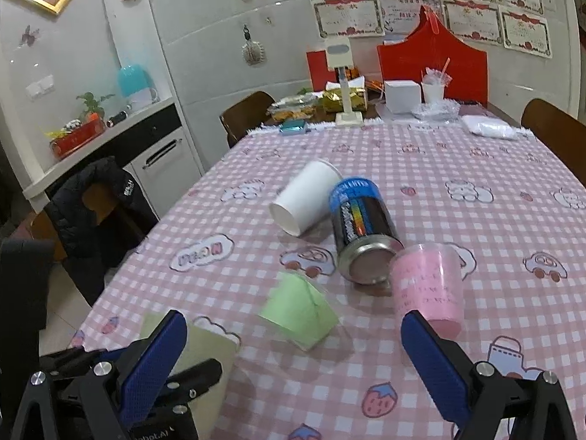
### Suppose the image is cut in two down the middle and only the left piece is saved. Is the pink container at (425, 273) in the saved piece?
no

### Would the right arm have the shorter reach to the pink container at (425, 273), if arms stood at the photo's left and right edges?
yes

